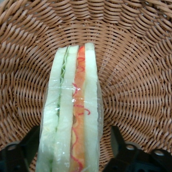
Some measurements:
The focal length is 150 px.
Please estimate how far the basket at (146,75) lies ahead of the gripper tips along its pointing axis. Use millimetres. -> 43 mm
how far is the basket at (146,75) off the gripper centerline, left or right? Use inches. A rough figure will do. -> 4 in to the right
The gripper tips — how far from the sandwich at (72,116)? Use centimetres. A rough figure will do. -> 5 cm
